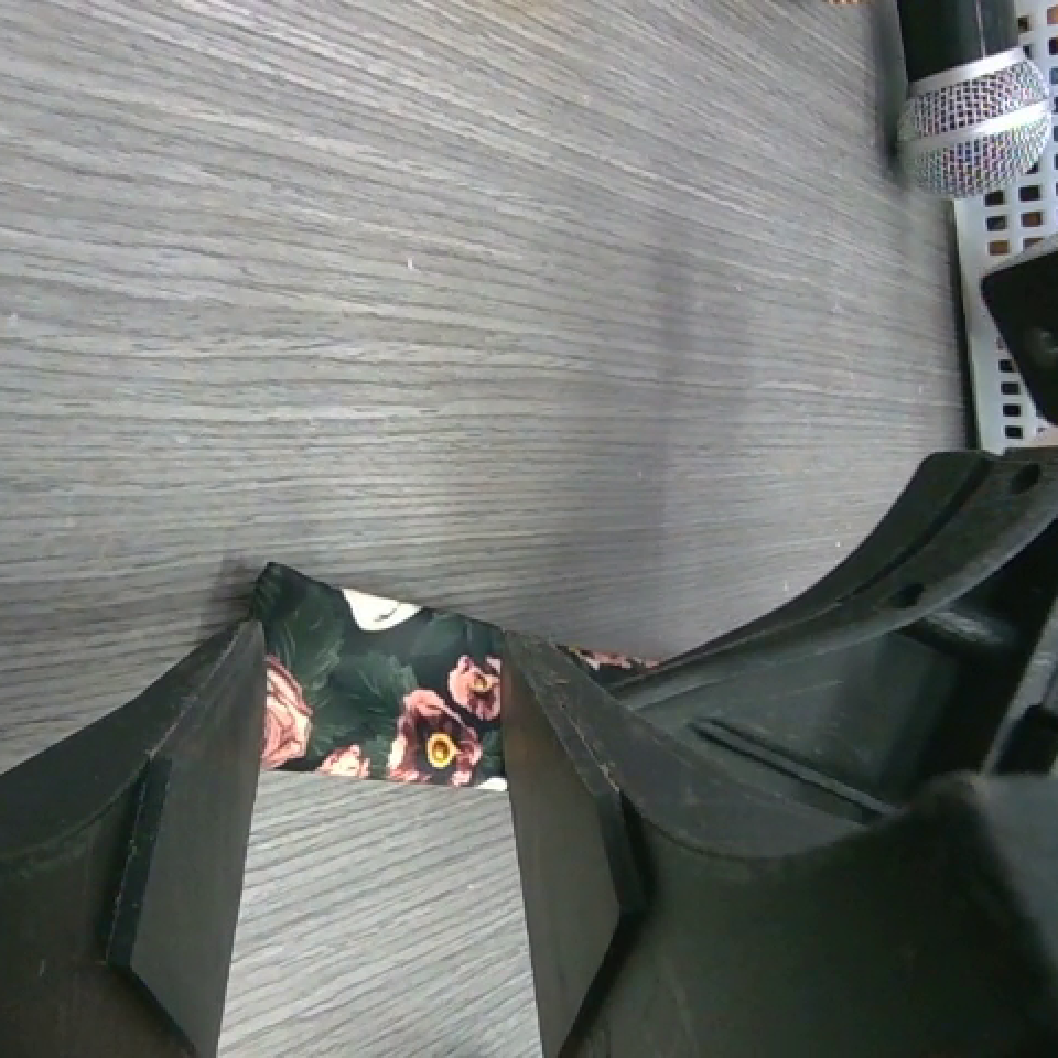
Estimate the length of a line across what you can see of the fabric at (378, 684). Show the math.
Physical size ≈ 3.3 cm
Opposite edges: (371, 777), (385, 599)
Size in pixels = √((385 − 371)² + (777 − 599)²) = 179 px
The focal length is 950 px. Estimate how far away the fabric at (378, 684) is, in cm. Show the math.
Distance from the camera = focal length × physical size / size in pixels = 950 × 3.3 / 179 = 17.5 cm
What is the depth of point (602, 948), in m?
0.076
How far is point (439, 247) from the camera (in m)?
0.202
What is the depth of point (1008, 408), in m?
0.424
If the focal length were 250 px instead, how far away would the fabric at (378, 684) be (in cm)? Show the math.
Distance from the camera = focal length × physical size / size in pixels = 250 × 3.3 / 179 = 4.6 cm
